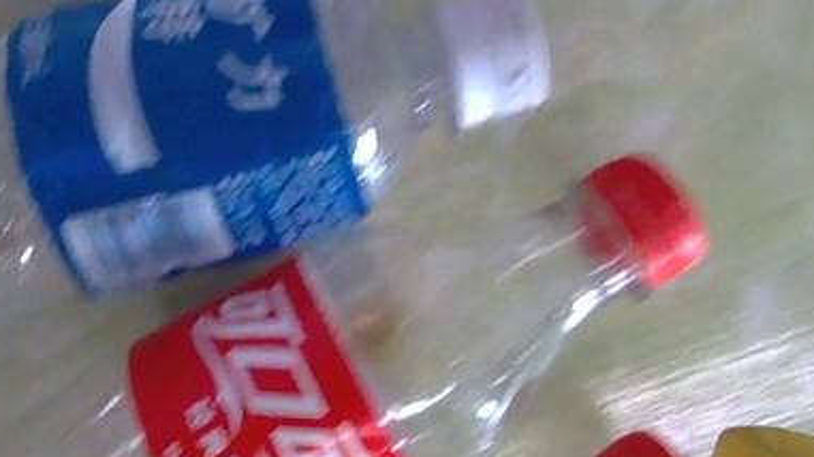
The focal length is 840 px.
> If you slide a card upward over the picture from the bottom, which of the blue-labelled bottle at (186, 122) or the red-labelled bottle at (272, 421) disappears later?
the blue-labelled bottle
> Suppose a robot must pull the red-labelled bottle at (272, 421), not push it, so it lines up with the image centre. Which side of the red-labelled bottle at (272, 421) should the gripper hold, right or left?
right
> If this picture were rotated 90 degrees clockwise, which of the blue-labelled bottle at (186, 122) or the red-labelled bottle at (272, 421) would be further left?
the red-labelled bottle
